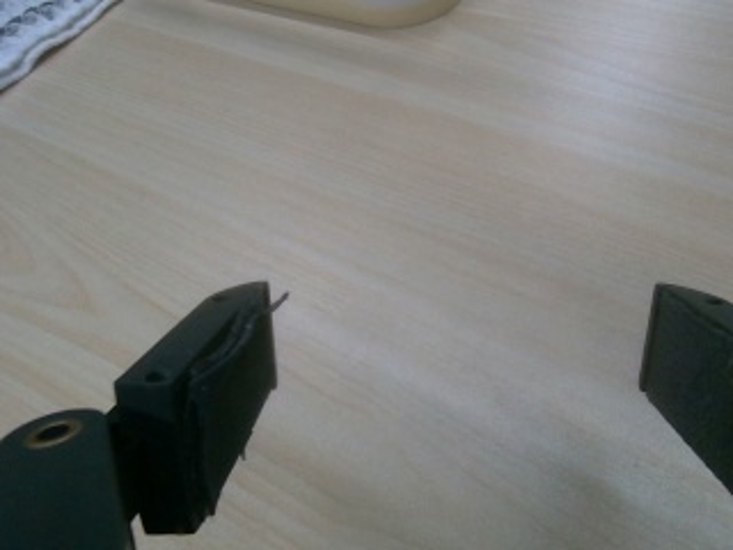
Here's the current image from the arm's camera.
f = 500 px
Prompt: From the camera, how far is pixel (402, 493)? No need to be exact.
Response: 12 cm

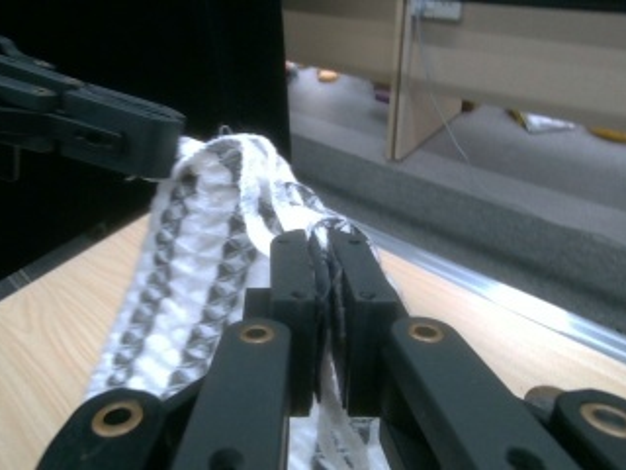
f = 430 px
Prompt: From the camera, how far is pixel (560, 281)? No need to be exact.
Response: 131 cm

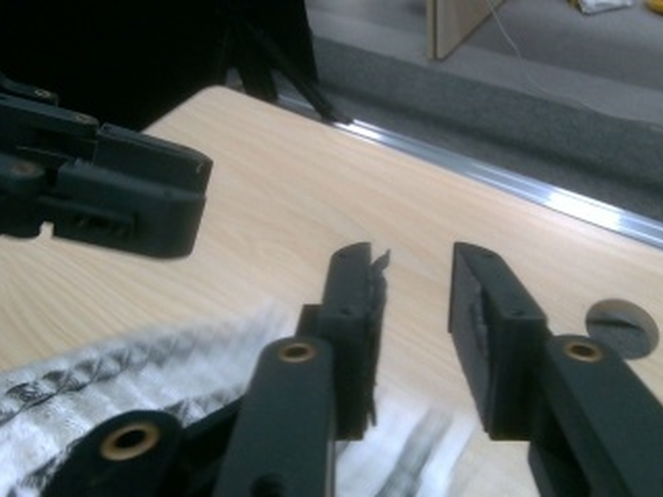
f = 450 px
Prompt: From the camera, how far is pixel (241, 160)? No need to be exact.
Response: 50 cm

